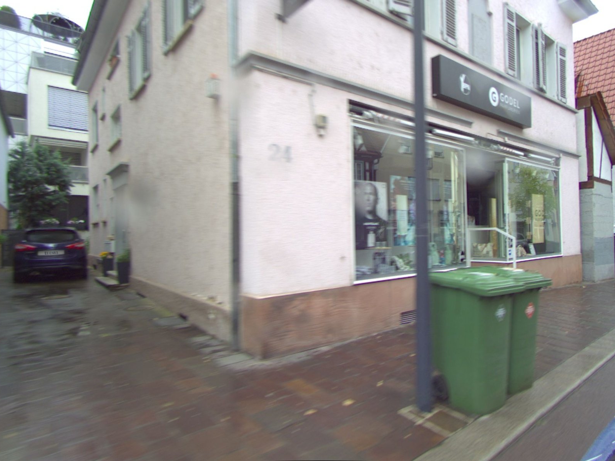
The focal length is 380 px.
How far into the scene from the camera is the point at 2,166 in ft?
54.3

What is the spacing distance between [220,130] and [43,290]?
7.05 metres

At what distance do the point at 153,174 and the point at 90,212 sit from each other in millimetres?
9019

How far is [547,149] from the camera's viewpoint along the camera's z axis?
9119 mm

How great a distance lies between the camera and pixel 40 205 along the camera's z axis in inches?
777

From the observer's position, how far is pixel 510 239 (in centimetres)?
784

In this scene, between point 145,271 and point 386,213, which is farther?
point 145,271

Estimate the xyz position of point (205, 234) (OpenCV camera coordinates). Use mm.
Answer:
(-1523, 50, 5756)

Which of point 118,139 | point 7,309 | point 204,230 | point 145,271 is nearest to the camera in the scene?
point 204,230

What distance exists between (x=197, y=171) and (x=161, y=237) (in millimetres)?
2203

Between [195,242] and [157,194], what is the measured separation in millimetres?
2261

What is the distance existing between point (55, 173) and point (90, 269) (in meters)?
9.59

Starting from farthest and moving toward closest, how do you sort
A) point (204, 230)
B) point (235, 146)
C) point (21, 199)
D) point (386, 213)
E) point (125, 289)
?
1. point (21, 199)
2. point (125, 289)
3. point (386, 213)
4. point (204, 230)
5. point (235, 146)

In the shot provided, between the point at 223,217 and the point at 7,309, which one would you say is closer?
the point at 223,217

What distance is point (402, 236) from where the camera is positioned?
22.0 ft

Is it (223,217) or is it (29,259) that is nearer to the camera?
(223,217)

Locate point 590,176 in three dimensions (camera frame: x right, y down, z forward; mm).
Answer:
(8127, -1491, 10642)

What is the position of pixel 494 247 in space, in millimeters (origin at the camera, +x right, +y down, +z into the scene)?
(4318, 373, 8626)

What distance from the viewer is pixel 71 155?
25.0 metres

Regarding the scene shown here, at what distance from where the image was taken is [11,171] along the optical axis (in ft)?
61.5

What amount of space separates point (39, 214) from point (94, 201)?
8.16m

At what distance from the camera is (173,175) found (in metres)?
6.93

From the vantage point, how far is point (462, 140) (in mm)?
6858
